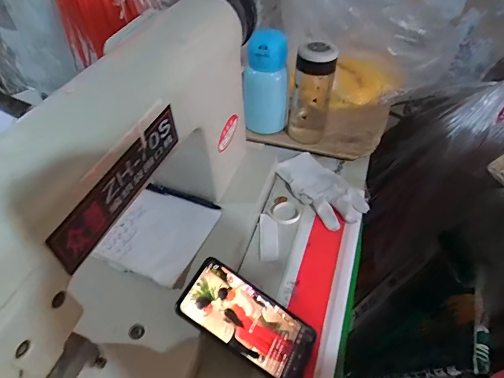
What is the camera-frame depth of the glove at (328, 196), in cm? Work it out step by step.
Edges: (289, 159), (355, 222)
Actual size parallel to the image plane ~ 15.4 cm
Size in the image = sqrt((355 - 289)**2 + (222 - 159)**2) = 91 px
Focal length ~ 360 px
Depth = focal length * actual size / size in the image = 360 * 15.4 / 91 = 60.9 cm
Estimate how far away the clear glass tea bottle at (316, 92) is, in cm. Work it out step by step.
Edges: (320, 41), (302, 143)
Actual size parallel to the image plane ~ 18.4 cm
Size in the image = sqrt((320 - 302)**2 + (143 - 41)**2) = 104 px
Depth = focal length * actual size / size in the image = 360 * 18.4 / 104 = 63.7 cm
